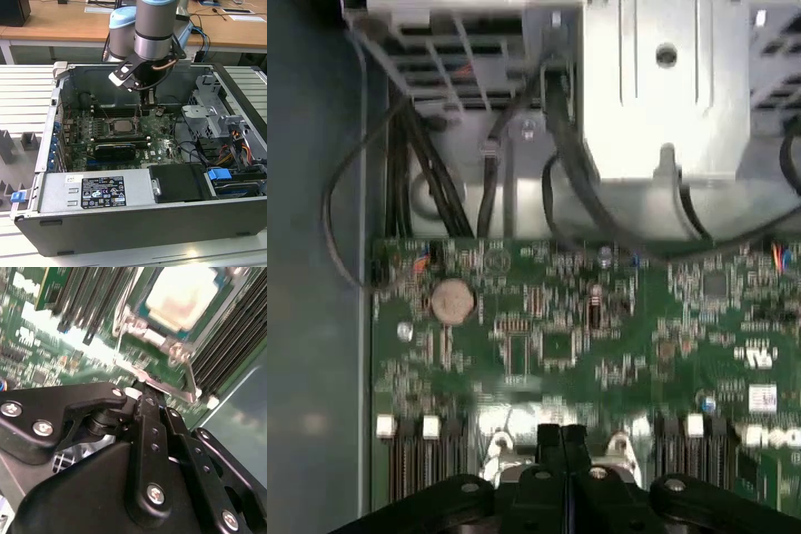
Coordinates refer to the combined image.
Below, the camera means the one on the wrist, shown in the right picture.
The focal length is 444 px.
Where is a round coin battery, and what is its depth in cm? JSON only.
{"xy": [452, 302], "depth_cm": 20.4}
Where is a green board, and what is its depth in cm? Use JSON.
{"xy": [551, 335], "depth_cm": 20.8}
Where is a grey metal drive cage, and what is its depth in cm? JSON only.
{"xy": [662, 100], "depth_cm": 12.7}
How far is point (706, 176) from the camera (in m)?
0.127
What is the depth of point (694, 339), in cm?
20.6
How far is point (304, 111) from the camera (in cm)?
15.6
